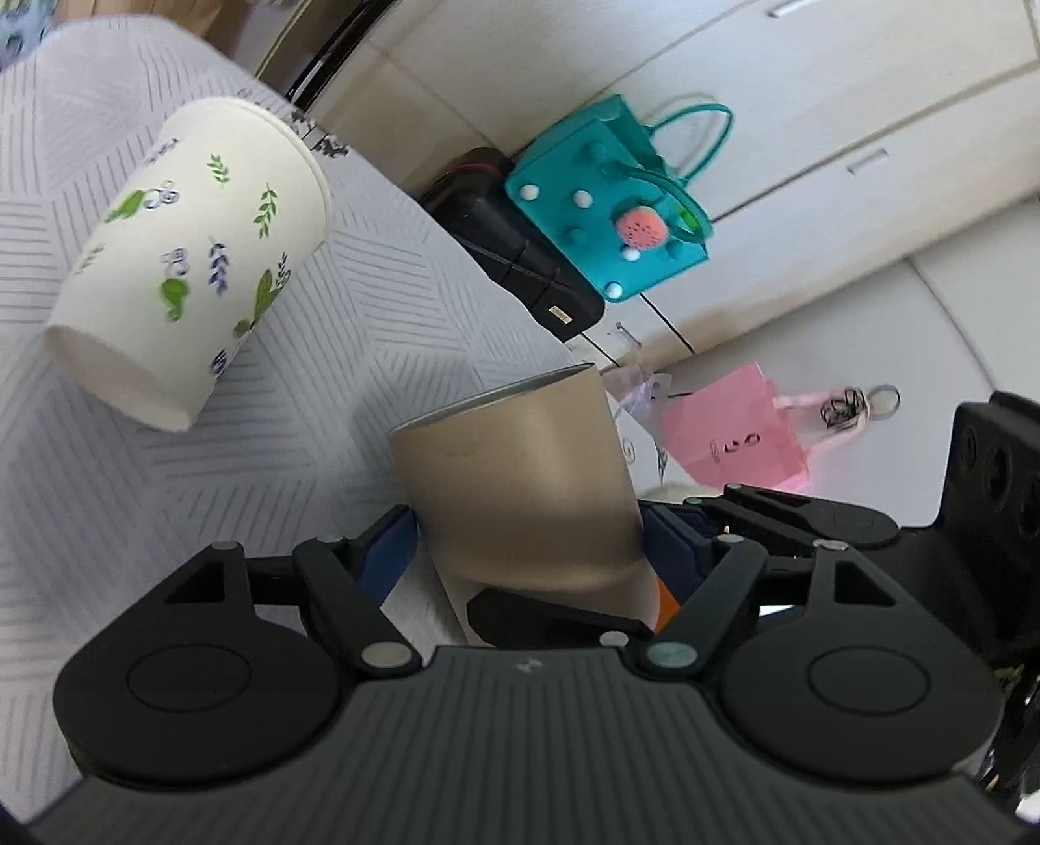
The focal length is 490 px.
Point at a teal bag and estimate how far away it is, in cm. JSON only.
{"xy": [593, 183], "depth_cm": 64.7}
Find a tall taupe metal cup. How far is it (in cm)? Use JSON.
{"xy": [518, 485], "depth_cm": 12.5}
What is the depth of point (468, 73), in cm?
67.7
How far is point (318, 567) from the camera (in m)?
0.09
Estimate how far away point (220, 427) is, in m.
0.14
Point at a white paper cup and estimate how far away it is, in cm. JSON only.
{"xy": [225, 207], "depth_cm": 9.8}
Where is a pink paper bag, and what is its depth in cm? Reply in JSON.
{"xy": [727, 432], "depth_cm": 94.7}
